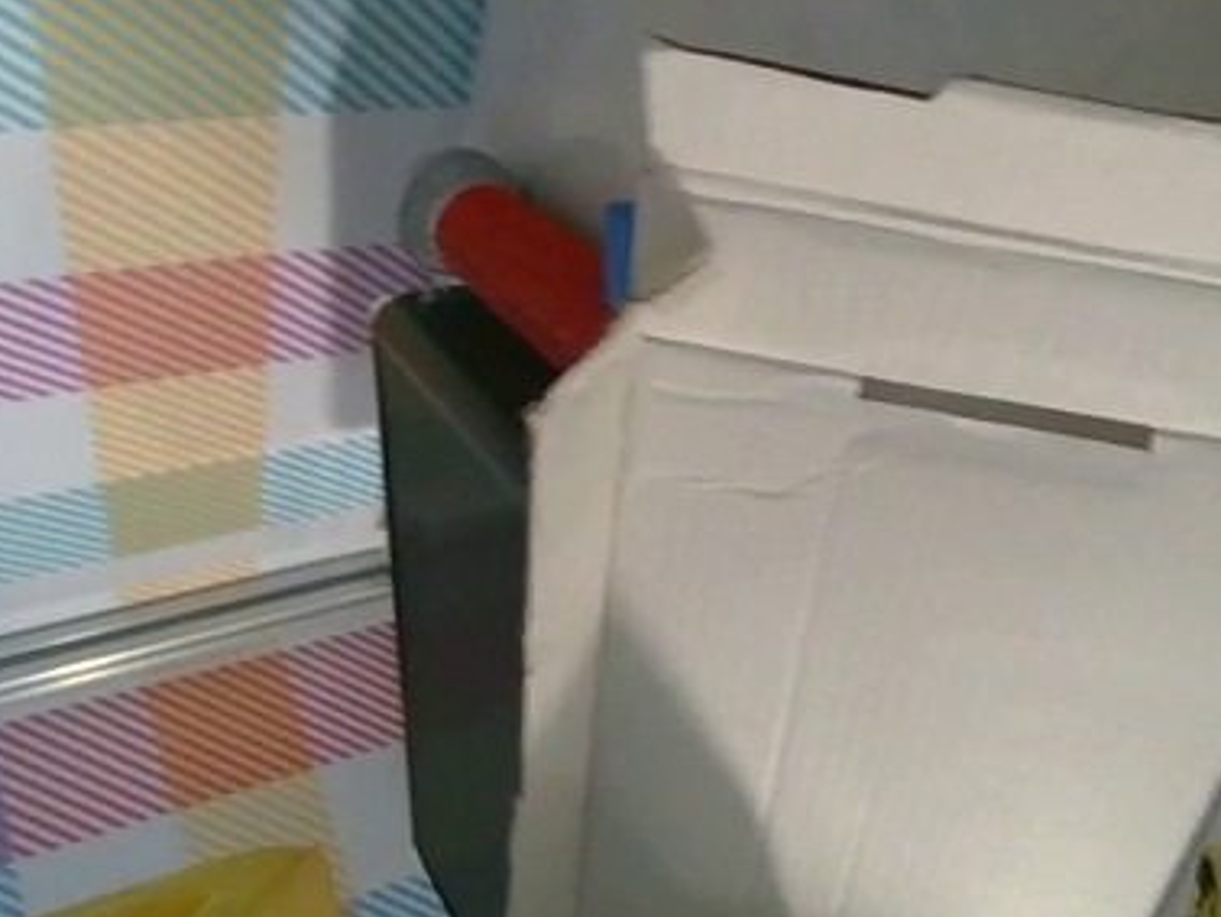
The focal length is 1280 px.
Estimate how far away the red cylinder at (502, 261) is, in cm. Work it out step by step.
Actual size ≈ 4.2 cm
Edges: (476, 295), (549, 204)
Size in pixels = √((549 − 476)² + (295 − 204)²) = 117 px
Distance = focal length × actual size ÷ size in pixels = 1280 × 4.2 ÷ 117 = 45.9 cm
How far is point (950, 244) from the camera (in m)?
0.19
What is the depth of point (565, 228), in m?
0.45
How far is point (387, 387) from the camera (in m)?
0.50
